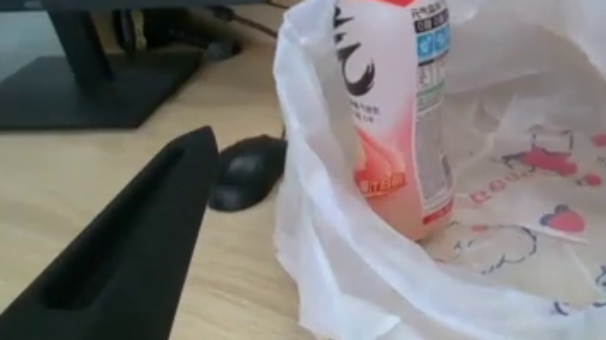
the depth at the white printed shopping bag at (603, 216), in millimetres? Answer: The white printed shopping bag at (603, 216) lies at roughly 373 millimetres from the camera.
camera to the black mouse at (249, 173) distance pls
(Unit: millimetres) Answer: Relative to the camera, the black mouse at (249, 173) sits at a depth of 456 millimetres.
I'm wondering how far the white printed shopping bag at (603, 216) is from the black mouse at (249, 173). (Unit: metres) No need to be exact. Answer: The 3D distance between the black mouse at (249, 173) and the white printed shopping bag at (603, 216) comes to 0.27 metres.
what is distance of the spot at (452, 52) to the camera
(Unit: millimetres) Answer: The spot at (452, 52) is at a depth of 451 millimetres.
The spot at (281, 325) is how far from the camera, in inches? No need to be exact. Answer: The camera is separated from the spot at (281, 325) by 13 inches.
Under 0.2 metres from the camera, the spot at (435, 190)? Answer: no
